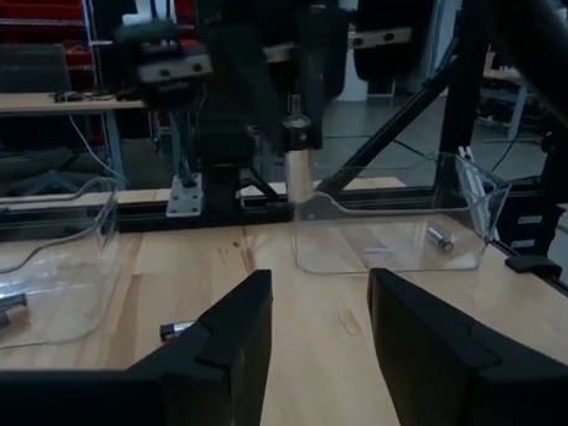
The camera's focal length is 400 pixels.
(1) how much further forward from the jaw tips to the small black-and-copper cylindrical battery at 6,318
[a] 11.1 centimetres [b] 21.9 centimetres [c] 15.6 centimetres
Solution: [b]
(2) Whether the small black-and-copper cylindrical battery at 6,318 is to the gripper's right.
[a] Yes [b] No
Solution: [b]
